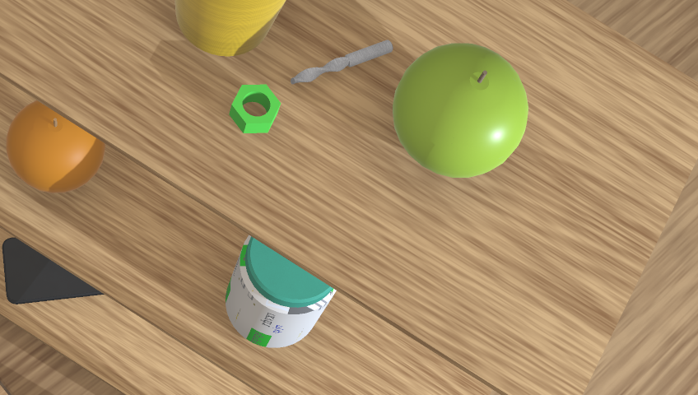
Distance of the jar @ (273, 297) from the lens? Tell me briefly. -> About 827 mm from the camera.
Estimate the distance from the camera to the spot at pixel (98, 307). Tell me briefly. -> The spot at pixel (98, 307) sits about 1191 mm away.
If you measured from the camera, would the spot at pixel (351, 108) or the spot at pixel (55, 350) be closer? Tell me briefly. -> The spot at pixel (351, 108) is closer.
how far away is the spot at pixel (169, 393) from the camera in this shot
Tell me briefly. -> Roughly 1173 mm from the viewpoint.
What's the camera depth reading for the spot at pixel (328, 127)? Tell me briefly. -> Close to 707 mm.
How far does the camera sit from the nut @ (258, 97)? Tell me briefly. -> Looks like 698 mm.
